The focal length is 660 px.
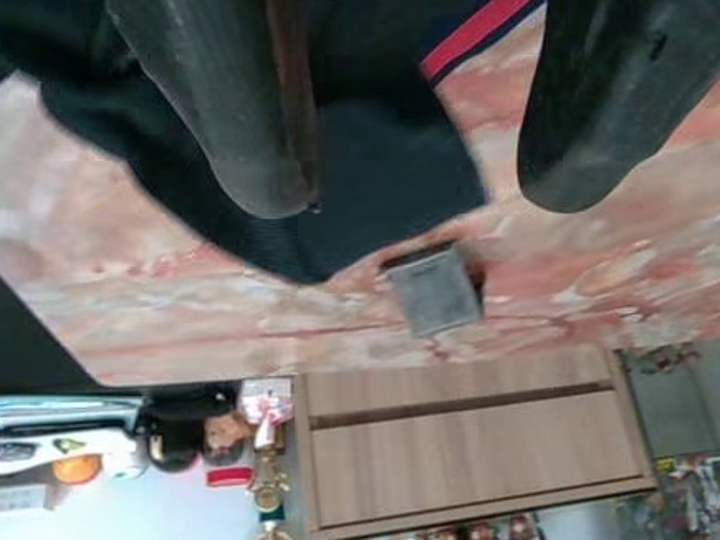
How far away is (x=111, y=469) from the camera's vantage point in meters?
1.455

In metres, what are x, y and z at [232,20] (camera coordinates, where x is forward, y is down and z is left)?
(0.061, -0.023, 0.012)

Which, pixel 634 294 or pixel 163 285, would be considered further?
pixel 634 294

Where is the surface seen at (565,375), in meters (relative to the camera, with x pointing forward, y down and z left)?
(1.104, 0.180, -0.351)

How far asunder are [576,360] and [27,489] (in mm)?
1175

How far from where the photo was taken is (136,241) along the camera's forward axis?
378mm

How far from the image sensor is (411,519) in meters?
0.989

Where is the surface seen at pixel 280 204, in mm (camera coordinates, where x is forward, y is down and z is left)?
(95, -9, 11)

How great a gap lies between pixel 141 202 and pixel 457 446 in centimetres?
81.3

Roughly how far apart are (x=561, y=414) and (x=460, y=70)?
3.028ft

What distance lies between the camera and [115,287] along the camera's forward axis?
1.424ft

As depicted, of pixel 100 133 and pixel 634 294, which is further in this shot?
pixel 634 294

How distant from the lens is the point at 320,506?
99.0 cm

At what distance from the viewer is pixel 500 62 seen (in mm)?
253

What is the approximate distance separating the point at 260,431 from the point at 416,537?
0.348m

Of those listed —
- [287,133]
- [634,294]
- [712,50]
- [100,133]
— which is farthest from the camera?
[634,294]

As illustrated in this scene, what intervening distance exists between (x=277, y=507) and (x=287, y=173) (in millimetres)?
1453

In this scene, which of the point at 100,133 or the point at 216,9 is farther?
the point at 100,133

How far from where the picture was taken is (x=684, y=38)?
5.8 centimetres

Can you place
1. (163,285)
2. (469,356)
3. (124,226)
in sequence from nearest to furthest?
(124,226) < (163,285) < (469,356)

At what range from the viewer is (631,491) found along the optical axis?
40.98 inches

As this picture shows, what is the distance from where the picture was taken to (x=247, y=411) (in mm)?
1294

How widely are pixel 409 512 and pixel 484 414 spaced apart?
7.66 inches
